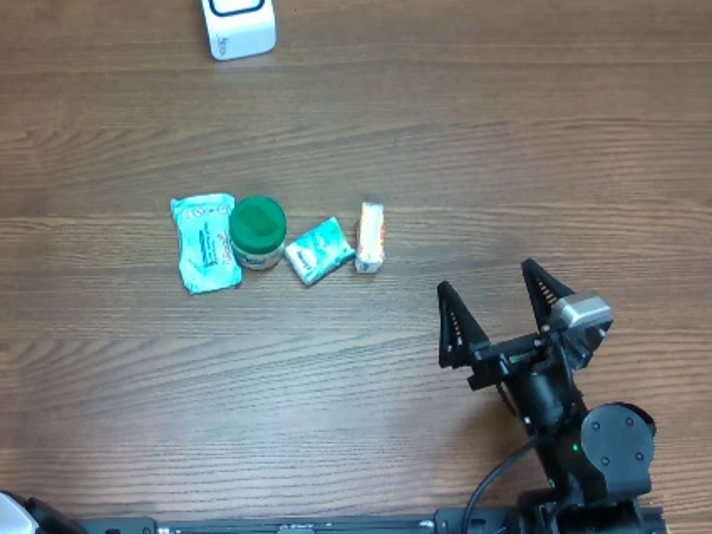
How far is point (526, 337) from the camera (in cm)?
68.5
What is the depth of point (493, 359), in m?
0.677
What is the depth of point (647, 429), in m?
0.592
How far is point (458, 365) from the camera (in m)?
0.694
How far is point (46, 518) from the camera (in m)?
0.696
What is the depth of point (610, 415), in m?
0.596
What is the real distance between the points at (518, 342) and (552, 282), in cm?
8.7
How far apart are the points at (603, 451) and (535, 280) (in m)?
0.210
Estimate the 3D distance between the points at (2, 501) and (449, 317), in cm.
43.9
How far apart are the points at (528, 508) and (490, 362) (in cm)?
15.0
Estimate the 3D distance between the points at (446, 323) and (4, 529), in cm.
42.9
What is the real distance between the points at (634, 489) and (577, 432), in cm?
5.5
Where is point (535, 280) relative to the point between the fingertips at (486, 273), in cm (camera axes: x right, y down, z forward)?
5.1, 0.7, 1.1
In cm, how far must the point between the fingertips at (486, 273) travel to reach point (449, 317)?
6.0
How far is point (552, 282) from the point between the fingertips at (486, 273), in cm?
6.1
